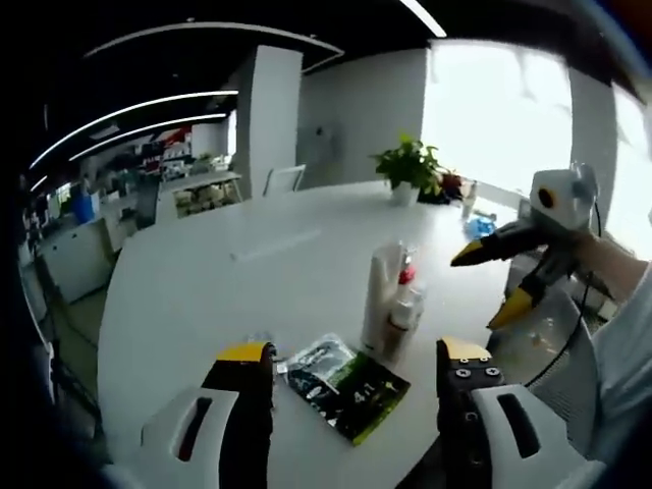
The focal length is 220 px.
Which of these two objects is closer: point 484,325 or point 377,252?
point 377,252

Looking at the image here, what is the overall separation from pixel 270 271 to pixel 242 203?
710mm

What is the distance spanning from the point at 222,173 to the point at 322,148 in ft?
4.928

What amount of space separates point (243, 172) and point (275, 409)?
2.895 metres

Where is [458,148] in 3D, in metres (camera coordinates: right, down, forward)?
(1.213, -1.120, 1.944)

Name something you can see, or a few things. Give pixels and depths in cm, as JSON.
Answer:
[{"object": "leafy potted plant", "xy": [410, 169], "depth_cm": 98.0}, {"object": "tube", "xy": [382, 295], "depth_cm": 23.4}, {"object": "sachet", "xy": [345, 384], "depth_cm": 25.1}]

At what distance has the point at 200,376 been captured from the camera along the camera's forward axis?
0.738 ft

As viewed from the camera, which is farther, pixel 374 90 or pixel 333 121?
pixel 333 121

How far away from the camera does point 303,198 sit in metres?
1.123

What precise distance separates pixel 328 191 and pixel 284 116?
74.52 inches

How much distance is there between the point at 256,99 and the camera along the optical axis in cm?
196.2

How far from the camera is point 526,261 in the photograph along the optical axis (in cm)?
118.0

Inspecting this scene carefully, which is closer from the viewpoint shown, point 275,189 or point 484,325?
point 484,325

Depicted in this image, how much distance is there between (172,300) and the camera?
355mm

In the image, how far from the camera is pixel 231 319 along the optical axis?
1.122ft

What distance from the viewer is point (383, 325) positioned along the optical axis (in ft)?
0.850

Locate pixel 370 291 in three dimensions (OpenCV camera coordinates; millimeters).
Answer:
(25, 45, 235)

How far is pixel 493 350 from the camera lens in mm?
285
